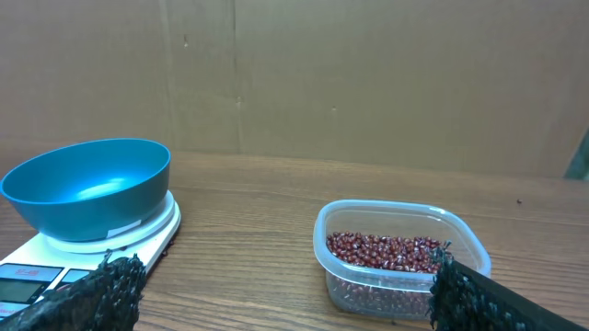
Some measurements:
The distance separating the white scale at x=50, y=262 from the fingertips is 34.3cm.
Laterally, the blue bowl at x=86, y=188 lies away from the gripper tips by 27.9cm left.
In camera coordinates, the blue bowl has a depth of 40.1cm.
